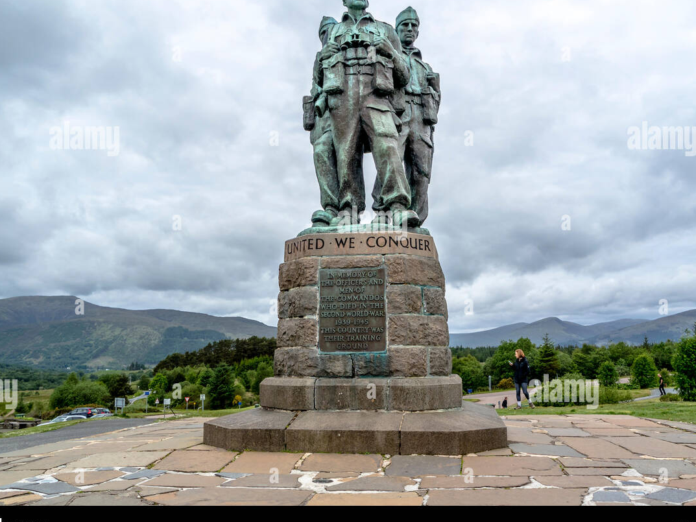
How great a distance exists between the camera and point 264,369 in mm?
60236

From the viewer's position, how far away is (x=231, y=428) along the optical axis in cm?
577

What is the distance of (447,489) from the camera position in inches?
156

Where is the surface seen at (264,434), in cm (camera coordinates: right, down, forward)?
(-83, 173, 562)

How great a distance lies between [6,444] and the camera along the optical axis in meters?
10.1

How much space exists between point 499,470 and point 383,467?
966 mm

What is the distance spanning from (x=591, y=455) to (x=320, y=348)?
9.81ft

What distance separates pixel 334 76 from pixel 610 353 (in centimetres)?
6336

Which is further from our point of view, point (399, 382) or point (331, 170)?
point (331, 170)

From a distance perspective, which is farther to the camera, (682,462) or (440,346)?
(440,346)

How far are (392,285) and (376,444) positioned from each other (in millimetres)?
1836

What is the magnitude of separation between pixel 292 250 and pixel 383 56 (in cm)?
273

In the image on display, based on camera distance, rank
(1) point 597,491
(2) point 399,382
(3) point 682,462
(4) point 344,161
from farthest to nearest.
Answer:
1. (4) point 344,161
2. (2) point 399,382
3. (3) point 682,462
4. (1) point 597,491

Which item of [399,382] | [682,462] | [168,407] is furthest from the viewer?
[168,407]

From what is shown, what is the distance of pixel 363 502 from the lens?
365 centimetres

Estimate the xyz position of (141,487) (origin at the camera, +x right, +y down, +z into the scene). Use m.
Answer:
(-1.52, 1.67, 4.20)

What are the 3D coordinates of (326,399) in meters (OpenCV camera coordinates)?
(-0.23, 1.49, 6.04)

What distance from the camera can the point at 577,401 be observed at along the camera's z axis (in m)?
22.7

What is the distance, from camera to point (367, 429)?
5.38m

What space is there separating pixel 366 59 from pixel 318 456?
476cm

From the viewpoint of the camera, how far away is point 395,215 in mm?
6989

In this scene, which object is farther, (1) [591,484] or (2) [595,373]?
(2) [595,373]

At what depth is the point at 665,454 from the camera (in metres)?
5.16
